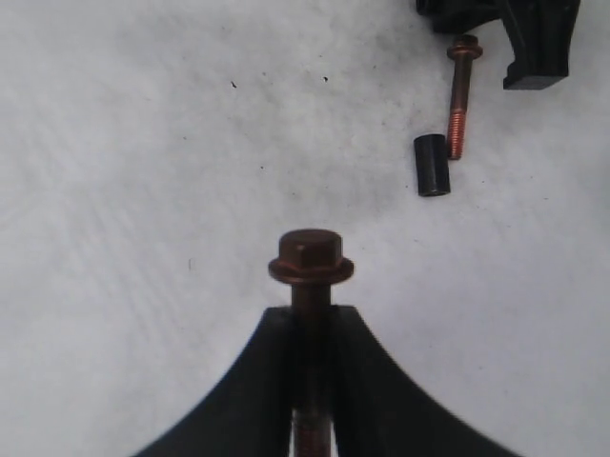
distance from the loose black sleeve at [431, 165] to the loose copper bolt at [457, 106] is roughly 4 cm
